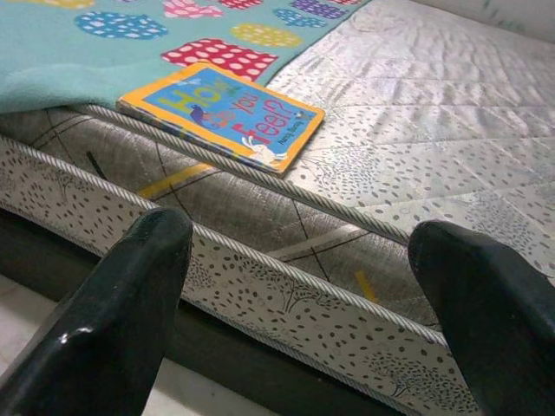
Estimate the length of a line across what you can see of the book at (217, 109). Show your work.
Real size ≈ 18.5 cm
Opposite edges: (153, 83), (303, 145)
Apparent size = sqrt((303 - 153)^2 + (145 - 83)^2) = 162 px
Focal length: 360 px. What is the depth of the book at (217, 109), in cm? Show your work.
Depth = focal length * real size / apparent size = 360 * 18.5 / 162 = 41.1 cm
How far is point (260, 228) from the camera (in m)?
0.33
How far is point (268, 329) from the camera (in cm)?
41.4
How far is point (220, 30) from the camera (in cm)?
62.9
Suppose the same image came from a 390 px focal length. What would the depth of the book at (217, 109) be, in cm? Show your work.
Depth = focal length * real size / apparent size = 390 * 18.5 / 162 = 44.5 cm
